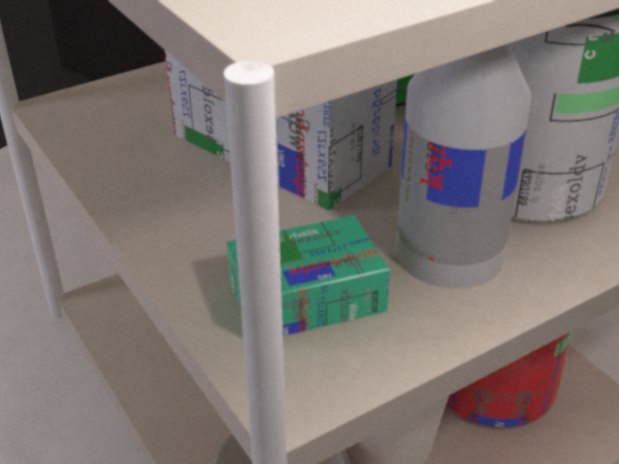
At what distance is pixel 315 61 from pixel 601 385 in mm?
442

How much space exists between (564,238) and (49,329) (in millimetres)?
414

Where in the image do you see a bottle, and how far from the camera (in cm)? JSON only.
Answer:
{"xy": [461, 168], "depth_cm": 39.1}

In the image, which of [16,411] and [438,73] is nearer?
[438,73]

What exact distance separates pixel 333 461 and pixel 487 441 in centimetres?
11.7

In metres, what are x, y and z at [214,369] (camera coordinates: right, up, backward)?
(-0.043, -0.062, -0.392)

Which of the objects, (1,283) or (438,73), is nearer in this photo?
(438,73)

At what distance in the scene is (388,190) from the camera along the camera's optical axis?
0.50 meters

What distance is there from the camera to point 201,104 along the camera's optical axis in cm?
51.7

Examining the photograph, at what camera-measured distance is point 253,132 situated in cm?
24.9

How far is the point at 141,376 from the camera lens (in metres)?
0.62

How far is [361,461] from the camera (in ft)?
1.83

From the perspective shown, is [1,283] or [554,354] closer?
[554,354]

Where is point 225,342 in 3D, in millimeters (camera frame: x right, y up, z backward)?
(-39, -51, -405)

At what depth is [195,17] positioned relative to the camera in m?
0.28

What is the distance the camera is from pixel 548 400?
1.901 ft

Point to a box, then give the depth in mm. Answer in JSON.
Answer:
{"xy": [325, 274], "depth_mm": 401}

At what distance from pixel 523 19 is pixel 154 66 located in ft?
1.26

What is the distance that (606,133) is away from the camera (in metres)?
0.45
